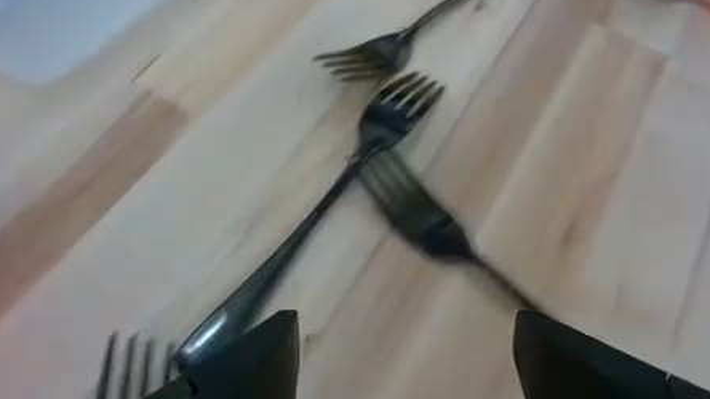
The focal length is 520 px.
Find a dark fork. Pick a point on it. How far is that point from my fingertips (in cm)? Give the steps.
Where the fingertips would meet: pixel (408, 335), depth ≈ 11.0 cm
Dark fork: pixel (421, 217), depth ≈ 21.6 cm
Forward = object depth - fingertip depth = 21.6 - 11.0 = 10.6 cm
Right of the fingertips ≈ 1.5 cm
Down from the fingertips ≈ -3.0 cm
Total distance = sqrt(forward^2 + right^2 + down^2) = sqrt(10.6^2 + 1.5^2 + (-3.0)^2) = 11.1 cm
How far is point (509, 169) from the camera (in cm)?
23.5
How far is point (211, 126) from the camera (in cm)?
23.0
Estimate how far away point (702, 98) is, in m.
0.27
